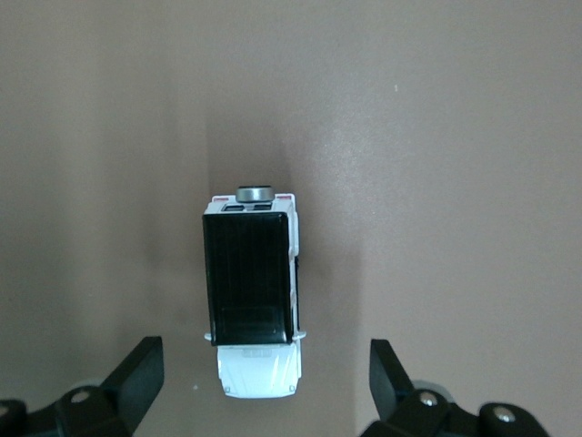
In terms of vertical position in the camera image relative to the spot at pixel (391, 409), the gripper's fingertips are further up.
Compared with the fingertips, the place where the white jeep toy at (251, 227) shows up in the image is higher.
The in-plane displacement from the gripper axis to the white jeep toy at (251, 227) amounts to 0.010 m left and 0.054 m up.
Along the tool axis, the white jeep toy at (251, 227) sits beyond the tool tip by 0.022 m.
